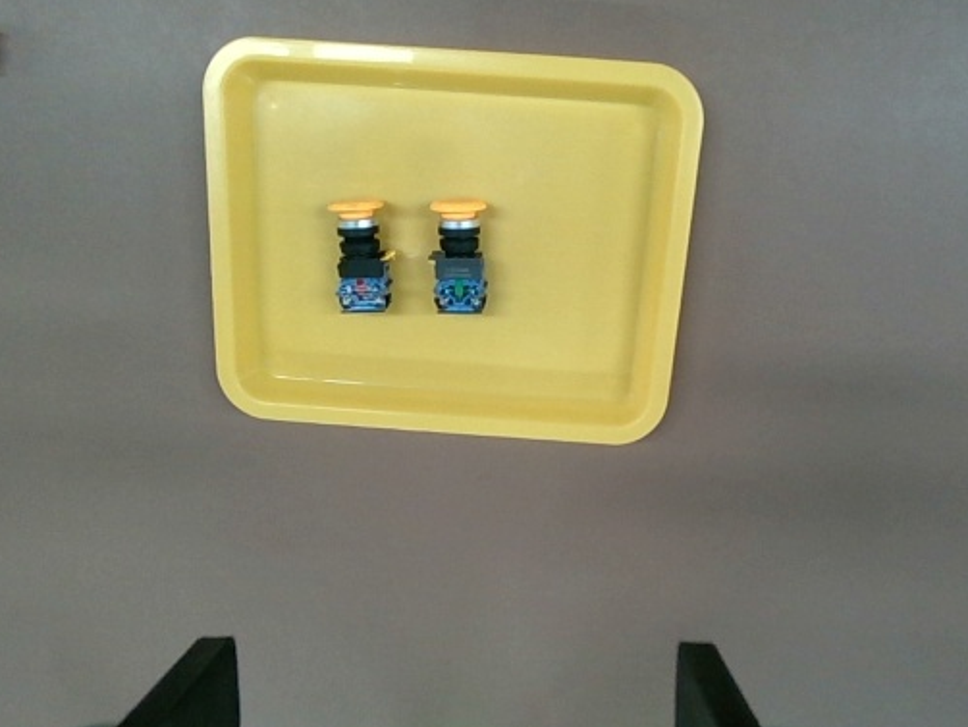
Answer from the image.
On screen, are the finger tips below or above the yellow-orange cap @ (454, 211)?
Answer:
below
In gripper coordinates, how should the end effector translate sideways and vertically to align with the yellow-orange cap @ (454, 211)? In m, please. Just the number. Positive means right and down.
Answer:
[-0.028, -0.140]
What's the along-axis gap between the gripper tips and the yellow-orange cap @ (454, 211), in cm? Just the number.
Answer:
36.8
